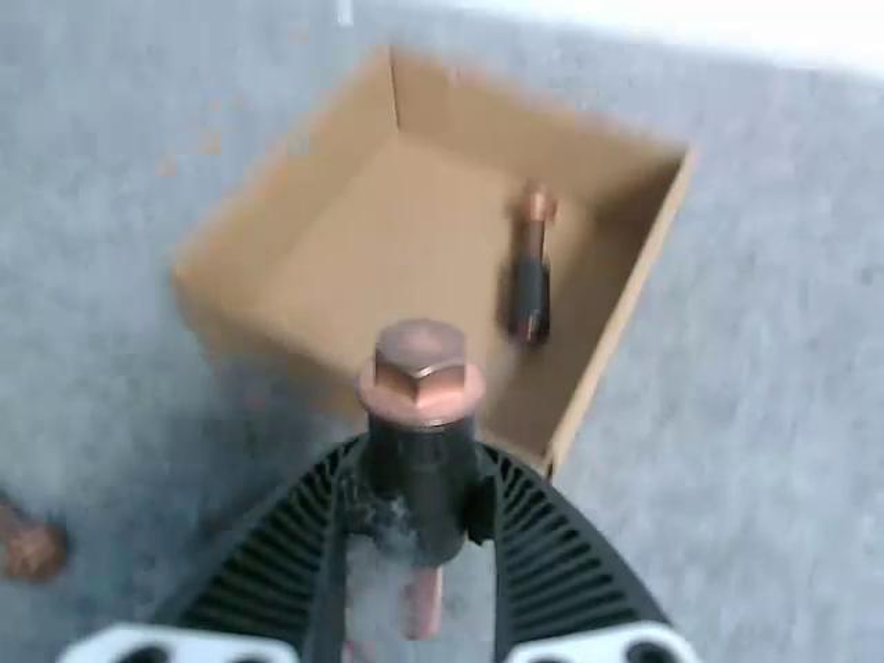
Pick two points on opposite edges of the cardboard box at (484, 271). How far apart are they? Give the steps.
Actual size: about 15.0 cm
Edge pixels: (245, 187), (626, 321)
Size in pixels = sqrt((626 - 245)^2 + (321 - 187)^2) = 404 px
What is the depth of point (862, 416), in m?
0.257
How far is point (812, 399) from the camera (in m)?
0.259
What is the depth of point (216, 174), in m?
0.313
